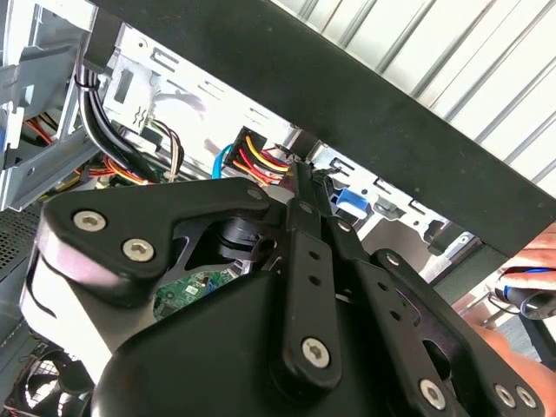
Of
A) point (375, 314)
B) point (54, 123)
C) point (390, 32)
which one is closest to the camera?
point (375, 314)

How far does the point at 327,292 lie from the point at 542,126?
0.442ft

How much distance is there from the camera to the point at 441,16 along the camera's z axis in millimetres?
132

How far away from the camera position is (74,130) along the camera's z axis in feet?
0.788

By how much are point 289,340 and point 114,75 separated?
0.844 ft

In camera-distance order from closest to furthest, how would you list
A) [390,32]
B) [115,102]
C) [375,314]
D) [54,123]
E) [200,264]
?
1. [375,314]
2. [200,264]
3. [390,32]
4. [115,102]
5. [54,123]

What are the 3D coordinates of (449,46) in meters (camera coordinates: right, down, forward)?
(0.069, -0.064, 0.137)

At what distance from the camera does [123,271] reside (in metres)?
0.066

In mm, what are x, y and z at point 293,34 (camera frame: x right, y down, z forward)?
(6, -66, 132)

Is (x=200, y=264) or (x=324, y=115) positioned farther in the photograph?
(x=324, y=115)

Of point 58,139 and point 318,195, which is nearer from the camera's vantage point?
point 318,195

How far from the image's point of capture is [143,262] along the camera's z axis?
0.229 ft

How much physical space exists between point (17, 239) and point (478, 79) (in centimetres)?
37.0

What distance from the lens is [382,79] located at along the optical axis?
0.138m

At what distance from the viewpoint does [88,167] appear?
0.987ft

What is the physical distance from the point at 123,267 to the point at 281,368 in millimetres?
36

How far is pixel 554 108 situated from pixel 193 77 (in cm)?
15.3

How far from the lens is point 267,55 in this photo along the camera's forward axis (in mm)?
136

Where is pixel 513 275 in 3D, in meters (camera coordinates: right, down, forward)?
(0.259, 0.075, 0.371)

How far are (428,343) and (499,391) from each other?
0.024 m

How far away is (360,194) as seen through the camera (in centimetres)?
18.2

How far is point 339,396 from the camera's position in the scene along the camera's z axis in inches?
2.56

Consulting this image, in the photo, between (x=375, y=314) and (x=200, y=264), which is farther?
(x=200, y=264)
